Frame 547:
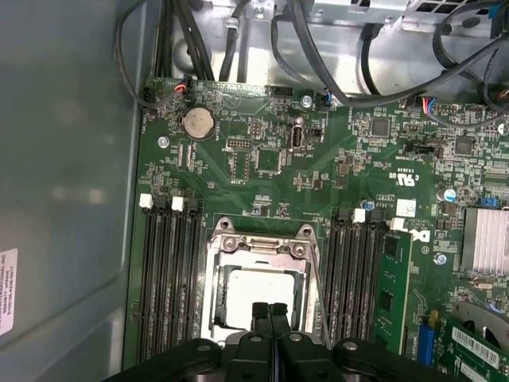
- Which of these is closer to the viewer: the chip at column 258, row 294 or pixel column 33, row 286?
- Pixel column 33, row 286.
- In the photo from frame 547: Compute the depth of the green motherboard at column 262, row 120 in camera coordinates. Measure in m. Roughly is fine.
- 0.21 m.
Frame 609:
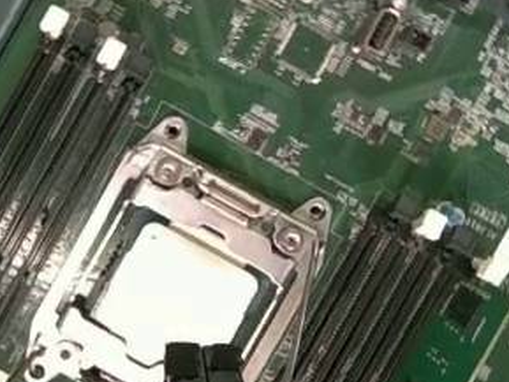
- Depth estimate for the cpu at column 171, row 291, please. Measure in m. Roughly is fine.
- 0.23 m.
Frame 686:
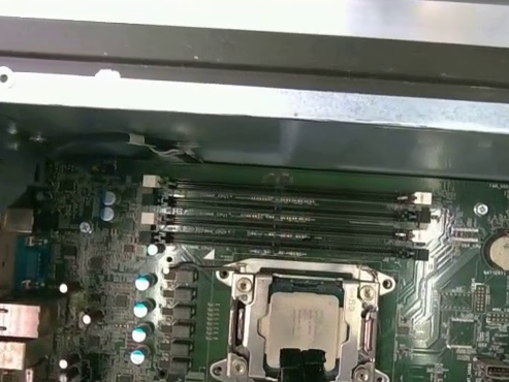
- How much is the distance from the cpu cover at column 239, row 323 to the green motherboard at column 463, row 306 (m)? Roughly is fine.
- 0.13 m.
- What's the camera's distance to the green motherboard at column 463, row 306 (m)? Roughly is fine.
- 0.23 m.
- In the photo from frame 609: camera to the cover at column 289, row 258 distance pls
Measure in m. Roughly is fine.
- 0.24 m.
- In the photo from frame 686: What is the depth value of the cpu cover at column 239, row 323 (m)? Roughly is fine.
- 0.23 m.
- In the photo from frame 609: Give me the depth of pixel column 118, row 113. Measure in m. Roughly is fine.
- 0.23 m.
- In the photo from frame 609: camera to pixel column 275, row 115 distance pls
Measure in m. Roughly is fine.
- 0.24 m.
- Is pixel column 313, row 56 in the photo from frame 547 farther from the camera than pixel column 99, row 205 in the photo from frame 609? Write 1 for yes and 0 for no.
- 0
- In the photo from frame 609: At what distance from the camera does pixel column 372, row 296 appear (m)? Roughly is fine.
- 0.25 m.
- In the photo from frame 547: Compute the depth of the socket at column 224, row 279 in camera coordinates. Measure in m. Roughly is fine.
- 0.21 m.
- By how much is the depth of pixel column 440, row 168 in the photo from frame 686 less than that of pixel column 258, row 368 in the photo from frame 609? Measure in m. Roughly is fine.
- 0.04 m.
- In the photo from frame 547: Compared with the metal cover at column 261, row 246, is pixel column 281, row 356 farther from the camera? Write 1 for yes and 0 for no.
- 0
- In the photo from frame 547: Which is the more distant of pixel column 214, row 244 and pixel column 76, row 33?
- Pixel column 214, row 244.
